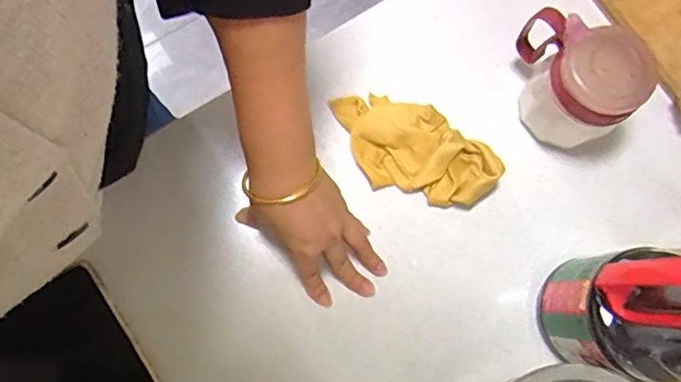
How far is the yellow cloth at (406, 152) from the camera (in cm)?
52.6
